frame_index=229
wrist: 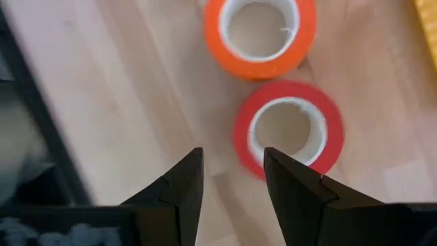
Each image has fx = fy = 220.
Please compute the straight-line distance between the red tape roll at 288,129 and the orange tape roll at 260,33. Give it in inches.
2.5
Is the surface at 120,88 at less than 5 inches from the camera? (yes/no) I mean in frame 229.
no
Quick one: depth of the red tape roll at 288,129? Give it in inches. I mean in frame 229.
5.8
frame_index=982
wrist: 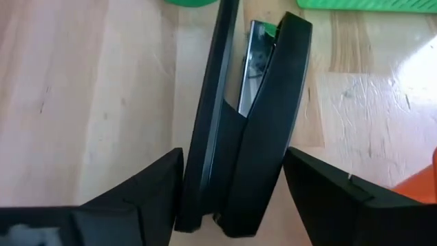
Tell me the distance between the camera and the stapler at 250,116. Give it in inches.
3.8
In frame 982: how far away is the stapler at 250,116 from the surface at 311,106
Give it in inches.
2.2
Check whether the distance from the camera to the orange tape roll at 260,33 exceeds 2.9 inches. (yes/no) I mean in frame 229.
yes
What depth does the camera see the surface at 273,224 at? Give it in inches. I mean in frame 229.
6.2
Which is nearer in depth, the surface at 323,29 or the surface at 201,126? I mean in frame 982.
surface at 201,126
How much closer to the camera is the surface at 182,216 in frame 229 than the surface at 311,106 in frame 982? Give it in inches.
2.8
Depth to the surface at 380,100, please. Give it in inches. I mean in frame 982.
5.4
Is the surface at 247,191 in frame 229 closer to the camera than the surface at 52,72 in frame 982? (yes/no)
no
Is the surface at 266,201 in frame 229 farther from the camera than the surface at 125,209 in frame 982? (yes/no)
yes
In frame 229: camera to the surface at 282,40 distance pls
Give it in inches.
5.5
